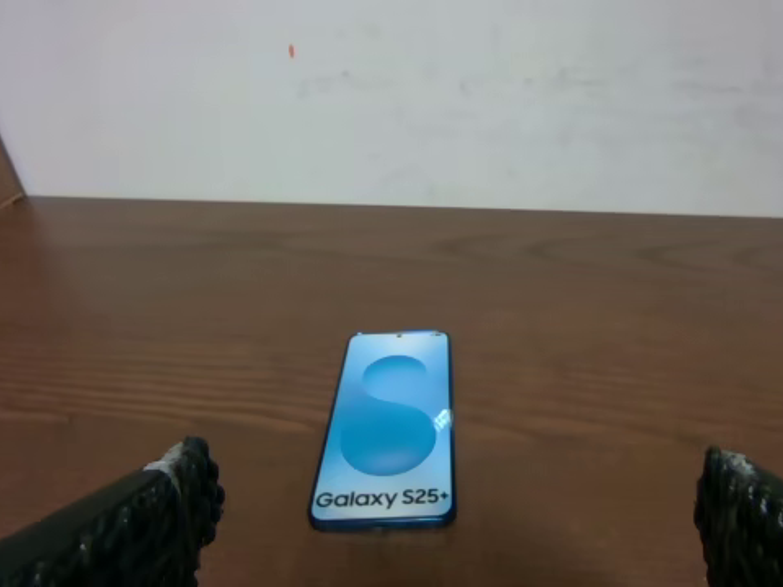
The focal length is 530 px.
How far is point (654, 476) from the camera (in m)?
0.296
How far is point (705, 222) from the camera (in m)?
0.587
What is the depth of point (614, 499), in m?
0.283
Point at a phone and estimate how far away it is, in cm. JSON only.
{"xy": [384, 481], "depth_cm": 28.1}
